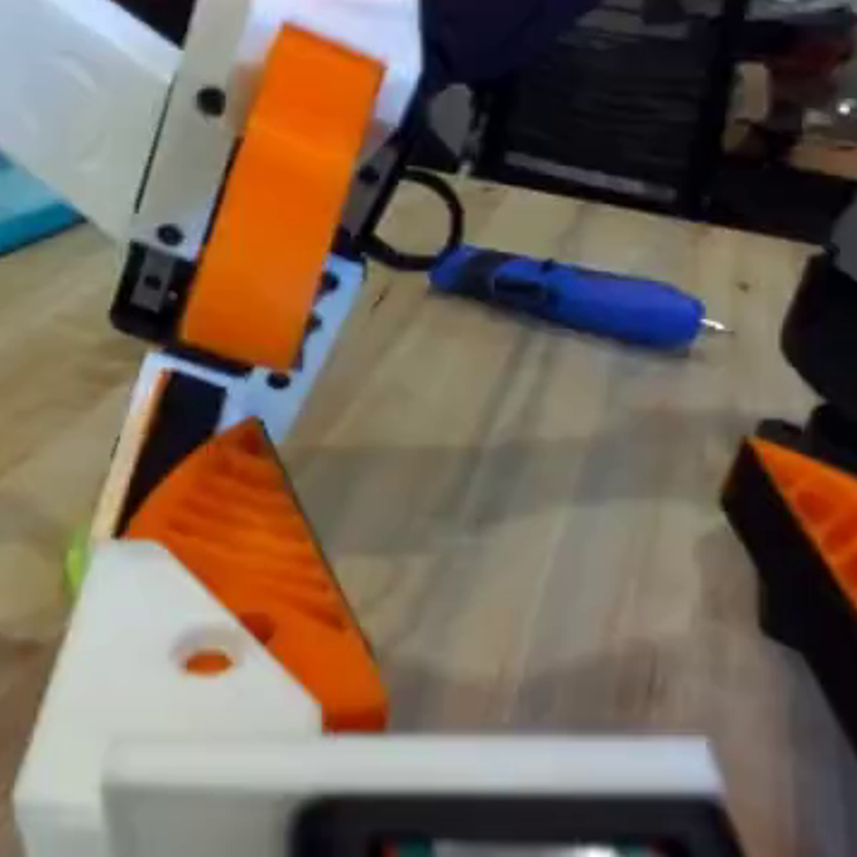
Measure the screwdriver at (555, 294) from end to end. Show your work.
Real span ≈ 22.8 cm
Endpoints: (433, 270), (725, 328)
Span in the image = √((725 - 433)² + (328 - 270)²) = 298 px
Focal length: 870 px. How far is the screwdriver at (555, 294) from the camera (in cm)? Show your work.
Distance = focal length × real span / span in the image = 870 × 22.8 / 298 = 66.6 cm
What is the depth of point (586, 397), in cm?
58.3
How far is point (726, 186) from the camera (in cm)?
163.4
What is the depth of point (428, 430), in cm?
53.3
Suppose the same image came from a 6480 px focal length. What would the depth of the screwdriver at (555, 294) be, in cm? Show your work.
Distance = focal length × real span / span in the image = 6480 × 22.8 / 298 = 495.8 cm
